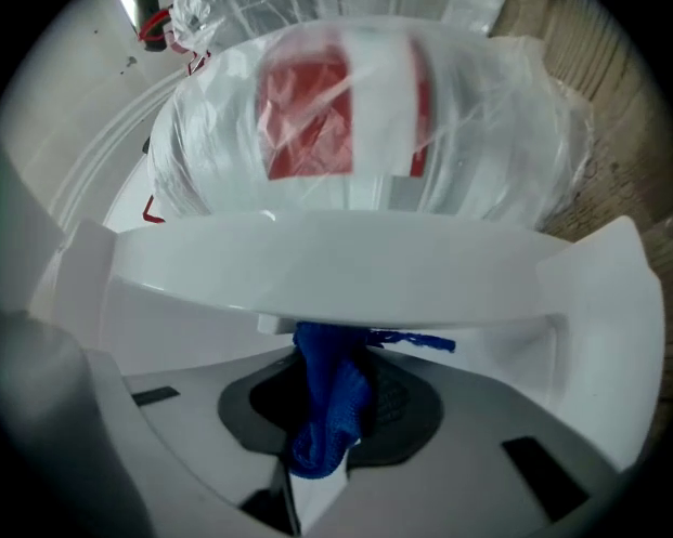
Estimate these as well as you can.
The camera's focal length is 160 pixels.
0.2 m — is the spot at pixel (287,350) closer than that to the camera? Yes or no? Yes
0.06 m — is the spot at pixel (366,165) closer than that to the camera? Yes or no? No
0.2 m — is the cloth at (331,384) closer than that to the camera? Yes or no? Yes
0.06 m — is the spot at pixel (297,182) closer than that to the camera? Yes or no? No
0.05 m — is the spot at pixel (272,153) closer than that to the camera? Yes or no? No
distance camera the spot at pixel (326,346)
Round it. Looking through the camera, the spot at pixel (326,346) is about 9 cm away.
